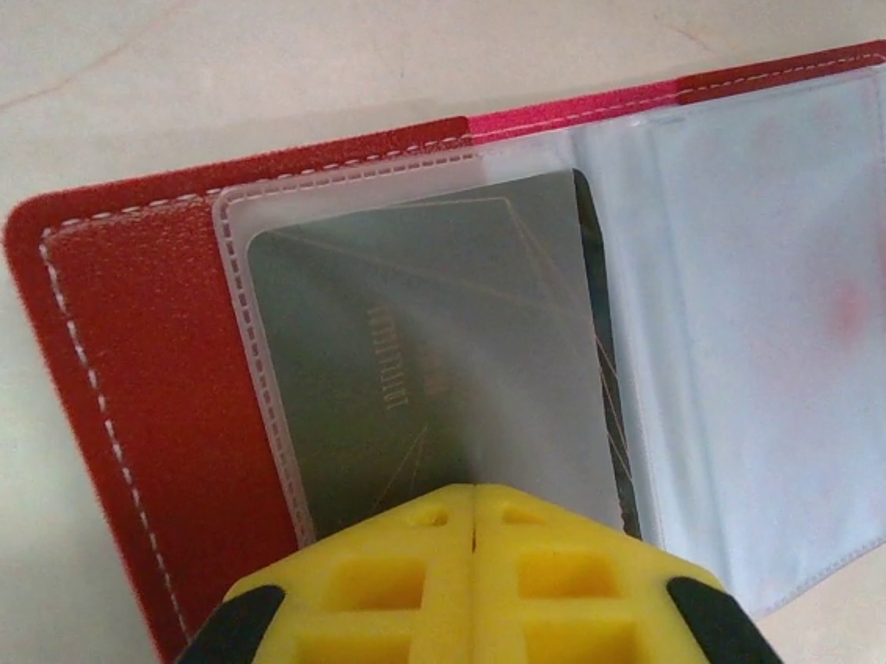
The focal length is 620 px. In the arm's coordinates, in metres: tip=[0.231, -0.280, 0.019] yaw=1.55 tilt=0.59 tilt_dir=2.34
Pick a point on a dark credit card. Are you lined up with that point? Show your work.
Dark credit card: at (433, 366)
Spot straight below the gripper: (470, 511)
Offset right in the image ≈ -0.005 m
Offset up in the image ≈ 0.024 m
Image right, in the arm's axes = (cos(yaw), sin(yaw)) = (cos(1.55), sin(1.55)) = (0.021, 1.000)
Image up, in the arm's axes = (-sin(yaw), cos(yaw)) = (-1.000, 0.021)
Move = offset right × image right + offset up × image up = -0.005 × (0.021, 1.000) + 0.024 × (-1.000, 0.021) = (-0.024, -0.004) m
Goal = tip + move = (0.231, -0.280) + (-0.024, -0.004) = (0.207, -0.284) m
Length of the move = √((-0.024)² + (-0.004)²) = 0.024 m
Lined up (within 0.02 m)? 0.024 ≥ 0.02, so no
